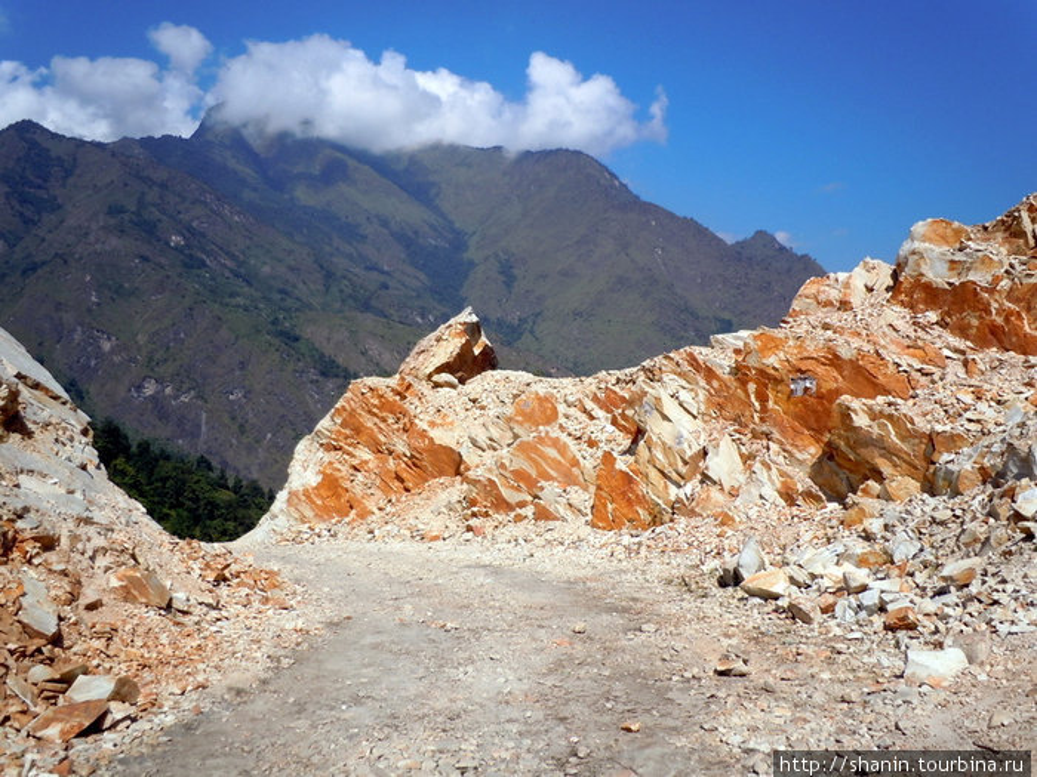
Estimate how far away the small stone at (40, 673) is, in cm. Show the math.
Opposite edges: (26, 678), (55, 670)
Real span ≈ 34.7 cm
Span in pixels = √((55 − 26)² + (678 − 670)²) = 30 px
Focal length ≈ 700 px
Depth = focal length × real span ÷ span in pixels = 700 × 34.7 ÷ 30 = 809.7 cm
